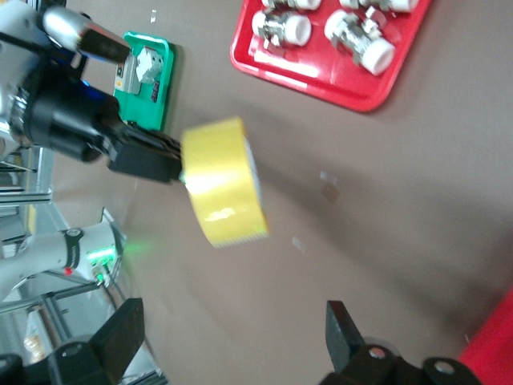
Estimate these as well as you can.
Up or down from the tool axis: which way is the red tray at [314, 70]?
up
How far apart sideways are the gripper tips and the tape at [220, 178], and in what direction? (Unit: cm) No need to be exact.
left 2 centimeters
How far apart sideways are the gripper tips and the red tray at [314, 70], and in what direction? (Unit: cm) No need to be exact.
right 11 centimeters
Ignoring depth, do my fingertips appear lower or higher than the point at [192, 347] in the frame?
higher
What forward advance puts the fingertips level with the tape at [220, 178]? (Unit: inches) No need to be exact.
5 inches
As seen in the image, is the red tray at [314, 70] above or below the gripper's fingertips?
above
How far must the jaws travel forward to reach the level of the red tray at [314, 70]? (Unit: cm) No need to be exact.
37 centimeters
